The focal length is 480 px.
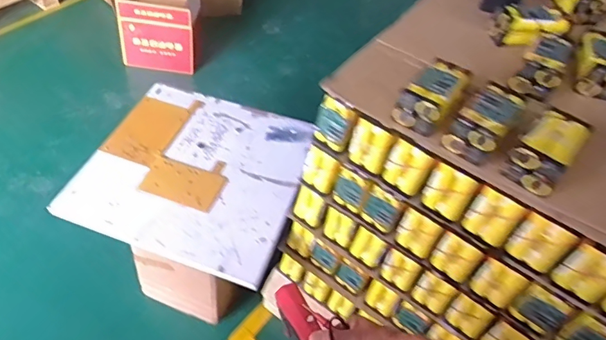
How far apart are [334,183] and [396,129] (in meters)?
0.241

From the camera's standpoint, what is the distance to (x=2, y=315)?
58.51 inches

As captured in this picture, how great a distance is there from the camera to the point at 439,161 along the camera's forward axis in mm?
887

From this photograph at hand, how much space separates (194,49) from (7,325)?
144.5 centimetres

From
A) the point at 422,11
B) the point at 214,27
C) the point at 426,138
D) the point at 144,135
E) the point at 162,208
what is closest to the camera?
the point at 426,138

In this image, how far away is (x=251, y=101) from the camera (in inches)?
93.65

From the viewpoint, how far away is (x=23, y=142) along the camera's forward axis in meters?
1.984

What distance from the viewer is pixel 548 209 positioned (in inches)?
32.15

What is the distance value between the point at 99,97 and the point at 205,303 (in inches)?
48.26

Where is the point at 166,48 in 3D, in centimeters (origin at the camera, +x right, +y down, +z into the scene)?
(-68.6, -60.7, 231.2)

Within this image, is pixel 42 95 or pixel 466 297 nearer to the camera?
pixel 466 297

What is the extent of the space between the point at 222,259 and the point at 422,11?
0.771 metres

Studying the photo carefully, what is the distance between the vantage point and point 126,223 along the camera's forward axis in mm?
1236

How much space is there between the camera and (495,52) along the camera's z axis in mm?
1153

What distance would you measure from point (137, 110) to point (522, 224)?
3.723ft

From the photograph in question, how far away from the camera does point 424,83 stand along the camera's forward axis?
2.892ft

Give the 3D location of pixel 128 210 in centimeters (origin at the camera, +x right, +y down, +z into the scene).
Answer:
(-47.4, 10.8, 126.9)

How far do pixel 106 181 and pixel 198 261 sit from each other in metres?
0.376

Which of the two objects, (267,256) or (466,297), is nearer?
(466,297)

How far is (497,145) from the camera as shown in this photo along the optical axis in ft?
2.679

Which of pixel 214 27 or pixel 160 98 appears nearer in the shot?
pixel 160 98

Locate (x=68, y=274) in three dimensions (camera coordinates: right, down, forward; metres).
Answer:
(-0.770, 0.341, 1.526)

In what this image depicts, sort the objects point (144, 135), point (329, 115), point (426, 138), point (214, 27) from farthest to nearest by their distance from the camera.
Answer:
point (214, 27) > point (144, 135) > point (329, 115) > point (426, 138)
